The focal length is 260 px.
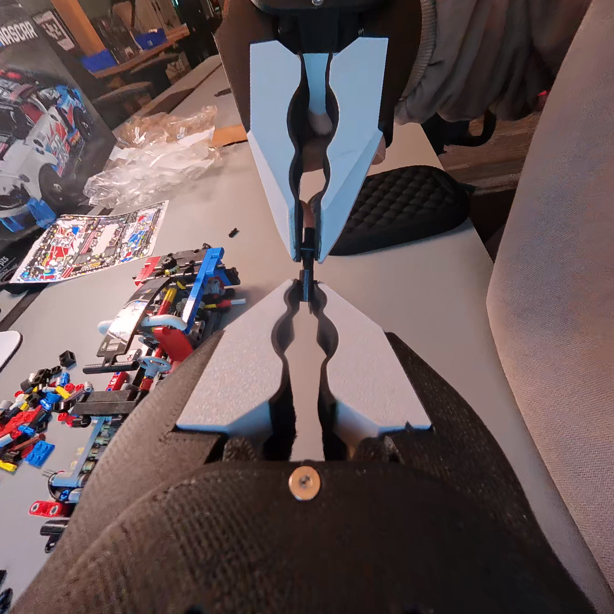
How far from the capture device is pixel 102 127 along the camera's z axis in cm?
53.9

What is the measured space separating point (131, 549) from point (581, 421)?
19.4 cm

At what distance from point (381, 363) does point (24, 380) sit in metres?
0.388

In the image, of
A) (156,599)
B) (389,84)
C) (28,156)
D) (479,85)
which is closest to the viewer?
(156,599)

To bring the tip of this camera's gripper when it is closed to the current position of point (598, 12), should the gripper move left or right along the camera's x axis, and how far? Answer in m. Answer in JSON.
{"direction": "right", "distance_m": 0.155}

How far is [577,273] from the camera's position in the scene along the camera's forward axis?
0.142 m

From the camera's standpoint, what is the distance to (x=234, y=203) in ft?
1.362

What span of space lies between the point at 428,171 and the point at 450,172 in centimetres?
140.5

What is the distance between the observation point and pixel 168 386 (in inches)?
2.91

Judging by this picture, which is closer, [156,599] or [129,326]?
[156,599]

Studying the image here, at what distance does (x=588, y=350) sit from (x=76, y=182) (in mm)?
738

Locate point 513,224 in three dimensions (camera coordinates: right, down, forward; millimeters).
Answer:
(149, -60, 186)

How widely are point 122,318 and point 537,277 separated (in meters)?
0.294

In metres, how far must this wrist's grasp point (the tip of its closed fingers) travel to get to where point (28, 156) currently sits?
0.585

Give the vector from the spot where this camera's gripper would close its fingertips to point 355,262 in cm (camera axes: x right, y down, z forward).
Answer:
(5.2, -3.4, 12.8)

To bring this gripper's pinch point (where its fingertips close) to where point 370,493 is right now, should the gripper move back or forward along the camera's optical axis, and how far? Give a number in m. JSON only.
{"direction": "back", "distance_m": 0.104}

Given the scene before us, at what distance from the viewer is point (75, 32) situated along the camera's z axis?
271.3 centimetres

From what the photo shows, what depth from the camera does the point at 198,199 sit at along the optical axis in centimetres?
45.2

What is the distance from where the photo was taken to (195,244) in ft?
1.210

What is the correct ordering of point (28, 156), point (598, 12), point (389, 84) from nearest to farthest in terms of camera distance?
point (389, 84) < point (598, 12) < point (28, 156)

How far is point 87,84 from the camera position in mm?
1031

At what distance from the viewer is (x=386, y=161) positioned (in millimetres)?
389

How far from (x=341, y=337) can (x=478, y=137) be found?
3.948ft

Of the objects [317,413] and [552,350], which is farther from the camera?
[317,413]

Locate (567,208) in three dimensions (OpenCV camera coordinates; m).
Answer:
(0.151, -0.057, 0.150)

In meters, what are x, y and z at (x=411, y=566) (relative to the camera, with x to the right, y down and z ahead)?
(0.016, 0.041, 0.041)
